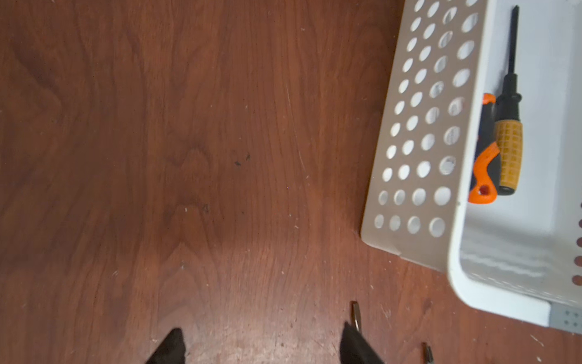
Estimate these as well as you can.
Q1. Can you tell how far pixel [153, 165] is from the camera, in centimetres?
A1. roughly 16.4 cm

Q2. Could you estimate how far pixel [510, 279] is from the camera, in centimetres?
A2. roughly 25.3 cm

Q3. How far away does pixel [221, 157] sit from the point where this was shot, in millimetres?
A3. roughly 179 mm

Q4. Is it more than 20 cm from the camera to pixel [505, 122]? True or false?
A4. true

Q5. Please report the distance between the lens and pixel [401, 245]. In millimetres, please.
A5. roughly 162 mm

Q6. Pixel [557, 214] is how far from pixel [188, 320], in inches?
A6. roughly 12.7 in

